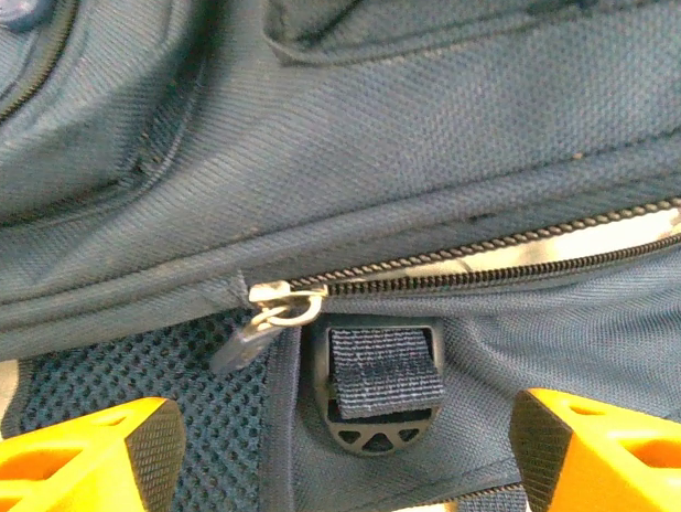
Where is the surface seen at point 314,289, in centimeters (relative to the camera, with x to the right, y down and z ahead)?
(-0.6, 0.8, 10.3)

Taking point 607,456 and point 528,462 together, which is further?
point 528,462

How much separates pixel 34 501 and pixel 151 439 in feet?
0.09

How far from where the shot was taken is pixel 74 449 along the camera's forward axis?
7.1cm

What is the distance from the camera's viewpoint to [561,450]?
0.07 meters

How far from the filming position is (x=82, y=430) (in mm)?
75

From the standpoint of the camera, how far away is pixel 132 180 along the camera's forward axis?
99 millimetres

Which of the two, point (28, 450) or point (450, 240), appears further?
point (450, 240)

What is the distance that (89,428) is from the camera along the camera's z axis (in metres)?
0.07

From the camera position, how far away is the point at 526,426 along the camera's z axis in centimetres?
8.6

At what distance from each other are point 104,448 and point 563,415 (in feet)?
0.25

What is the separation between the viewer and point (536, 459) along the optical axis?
3.24 inches

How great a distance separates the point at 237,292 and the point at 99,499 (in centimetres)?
4.7

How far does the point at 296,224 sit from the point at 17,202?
2.64 inches

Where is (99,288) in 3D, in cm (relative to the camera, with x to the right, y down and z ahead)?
(-5.6, 0.8, 9.9)

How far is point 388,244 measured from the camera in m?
0.10

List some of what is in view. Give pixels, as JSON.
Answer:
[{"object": "strap buckle", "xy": [370, 392]}]
